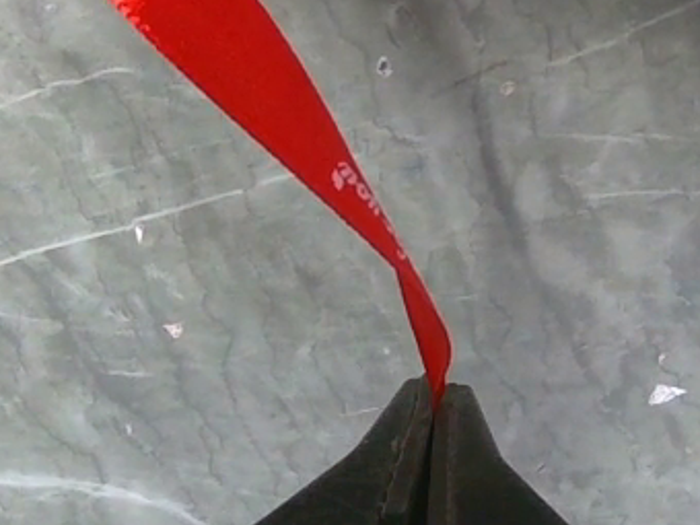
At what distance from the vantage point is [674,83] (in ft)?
0.443

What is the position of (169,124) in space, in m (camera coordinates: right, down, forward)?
(-0.026, -0.021, 0.139)

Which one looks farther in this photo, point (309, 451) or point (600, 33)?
point (309, 451)

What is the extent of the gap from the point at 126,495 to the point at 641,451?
3.83 inches

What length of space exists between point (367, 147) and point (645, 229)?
0.049 m

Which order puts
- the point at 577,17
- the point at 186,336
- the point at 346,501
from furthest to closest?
the point at 186,336
the point at 577,17
the point at 346,501

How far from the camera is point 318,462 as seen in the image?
16.7cm

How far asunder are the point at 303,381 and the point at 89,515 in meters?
0.050

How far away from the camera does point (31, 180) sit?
0.470 ft

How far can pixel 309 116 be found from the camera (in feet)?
0.402

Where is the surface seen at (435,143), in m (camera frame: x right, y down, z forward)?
(0.014, -0.019, 0.140)

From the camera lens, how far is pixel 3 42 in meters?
0.134

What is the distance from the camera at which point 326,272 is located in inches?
5.90

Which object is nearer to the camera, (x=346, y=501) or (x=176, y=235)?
(x=346, y=501)

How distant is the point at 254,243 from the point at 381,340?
2.8cm

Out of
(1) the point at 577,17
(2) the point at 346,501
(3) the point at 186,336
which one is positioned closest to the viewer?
(2) the point at 346,501

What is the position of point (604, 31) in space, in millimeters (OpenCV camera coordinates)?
(38, -35, 132)

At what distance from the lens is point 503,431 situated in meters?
0.164

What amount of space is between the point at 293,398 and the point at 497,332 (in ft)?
0.125

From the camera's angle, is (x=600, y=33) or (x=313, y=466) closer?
(x=600, y=33)

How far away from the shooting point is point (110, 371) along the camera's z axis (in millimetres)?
158

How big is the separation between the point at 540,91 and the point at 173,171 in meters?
0.058

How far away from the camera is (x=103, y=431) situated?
16.4cm
